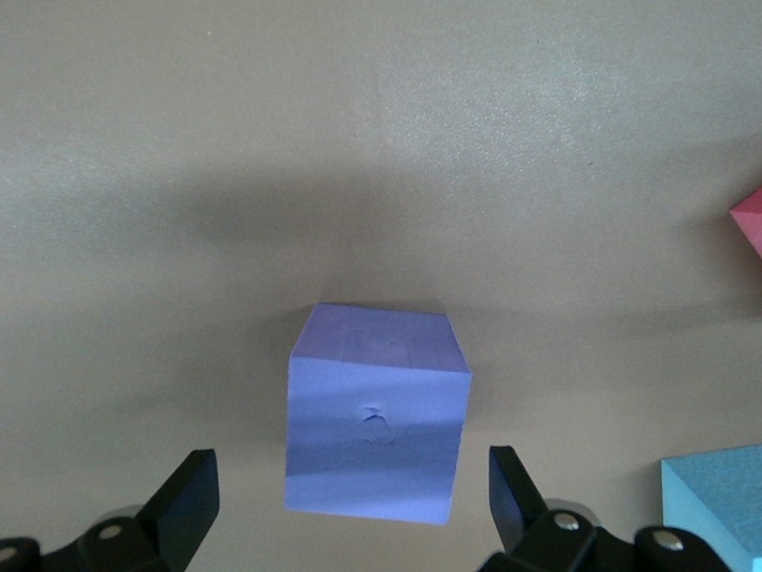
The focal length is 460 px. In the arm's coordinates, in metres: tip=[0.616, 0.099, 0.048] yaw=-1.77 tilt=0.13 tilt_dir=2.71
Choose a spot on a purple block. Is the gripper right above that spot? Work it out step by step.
Purple block: at (379, 411)
Spot straight below the gripper: (353, 455)
Offset right in the picture: about 0.009 m
Offset up in the picture: about 0.020 m
Picture right, in the arm's axes = (cos(yaw), sin(yaw)) = (cos(-1.77), sin(-1.77)) = (-0.198, -0.980)
Picture up, in the arm's axes = (-sin(yaw), cos(yaw)) = (0.980, -0.198)
Move = offset right * picture right + offset up * picture up = 0.009 * (-0.198, -0.980) + 0.020 * (0.980, -0.198) = (0.018, -0.013) m
Goal = tip + move = (0.616, 0.099) + (0.018, -0.013) = (0.634, 0.086) m
Length of the move = sqrt(0.018^2 + (-0.013)^2) = 0.022 m
Lined up (within 0.02 m)? 0.022 >= 0.02, so no
